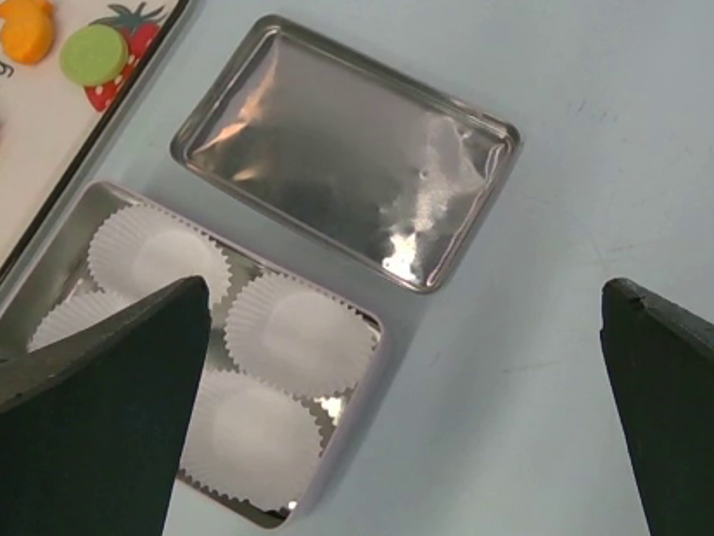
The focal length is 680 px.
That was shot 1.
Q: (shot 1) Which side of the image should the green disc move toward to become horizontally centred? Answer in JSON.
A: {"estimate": "right"}
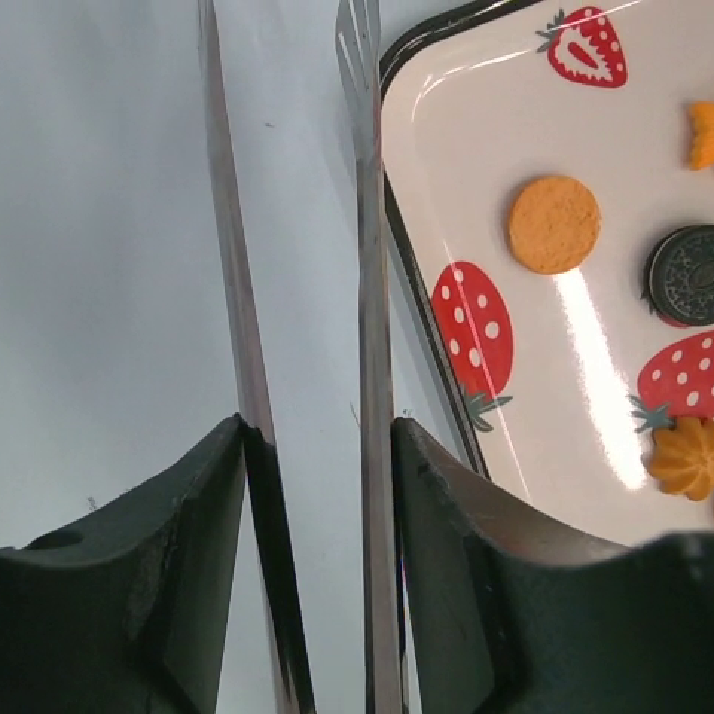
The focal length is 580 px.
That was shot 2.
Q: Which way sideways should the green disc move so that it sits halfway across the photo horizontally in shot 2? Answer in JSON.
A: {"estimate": "left"}
